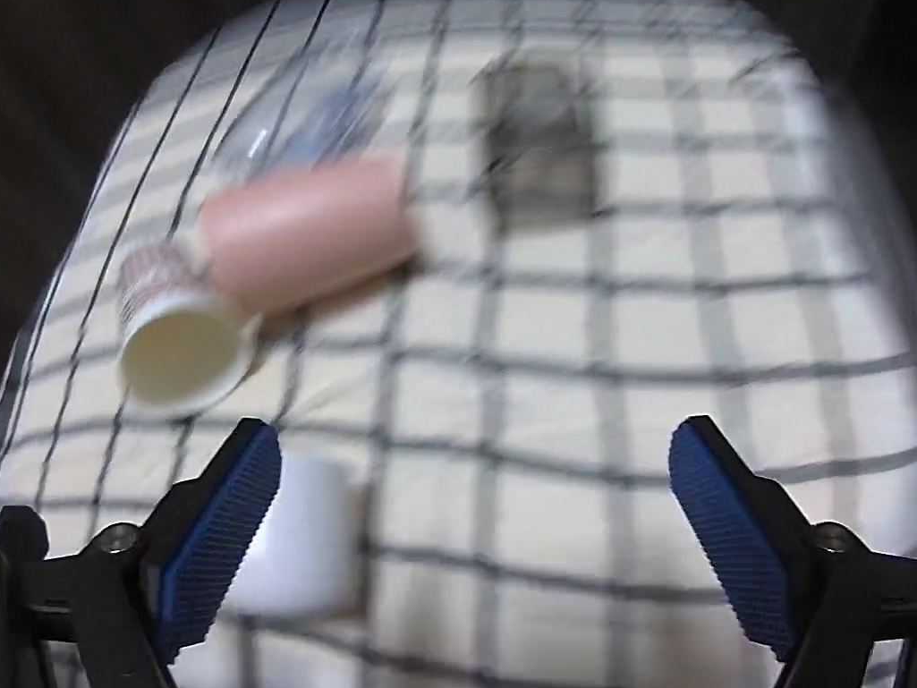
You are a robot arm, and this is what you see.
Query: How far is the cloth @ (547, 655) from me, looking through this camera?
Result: Roughly 190 mm.
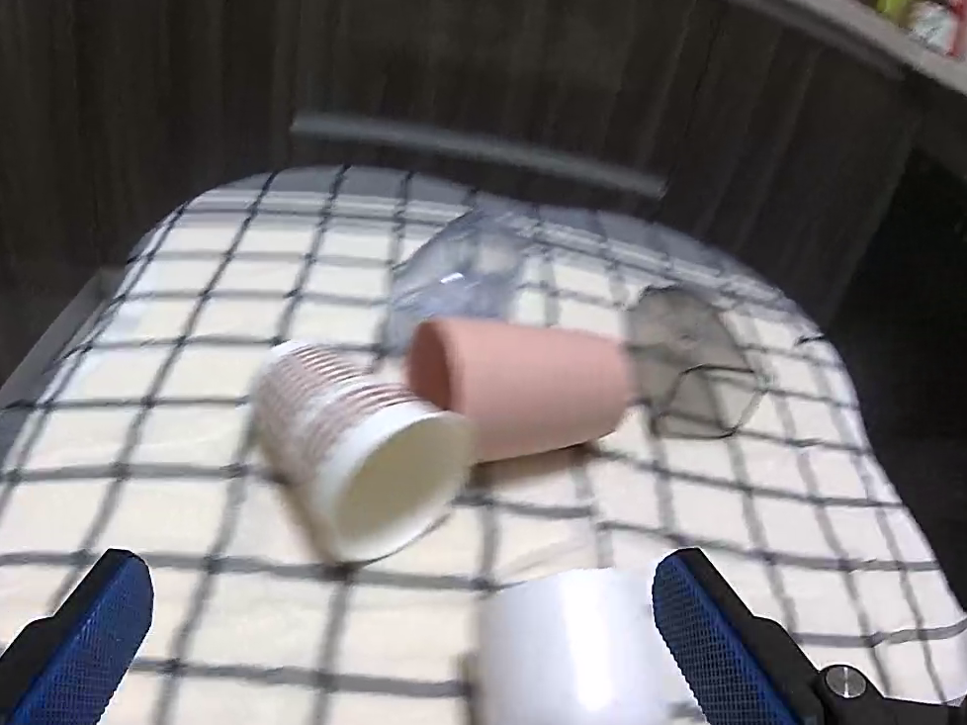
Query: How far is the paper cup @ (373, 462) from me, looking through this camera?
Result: Roughly 224 mm.
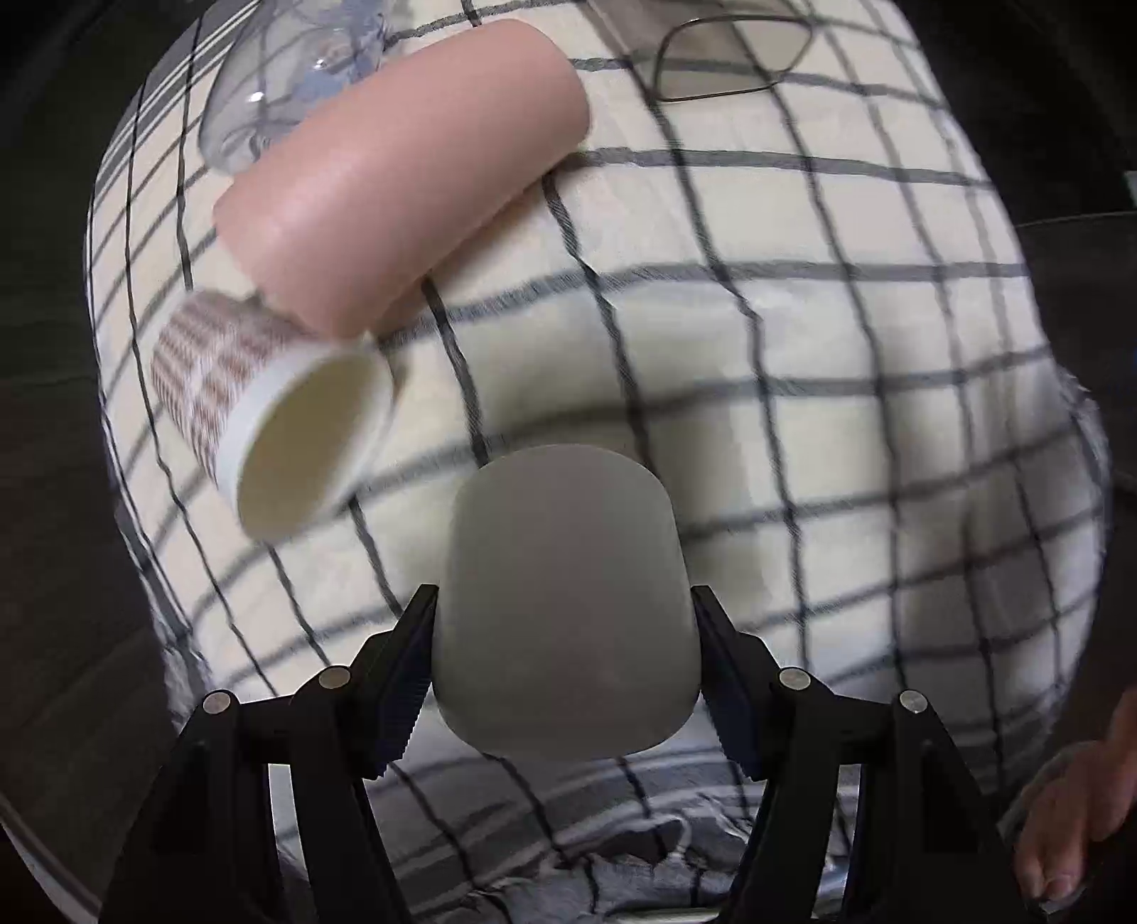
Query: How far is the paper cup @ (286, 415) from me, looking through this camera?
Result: Roughly 102 mm.
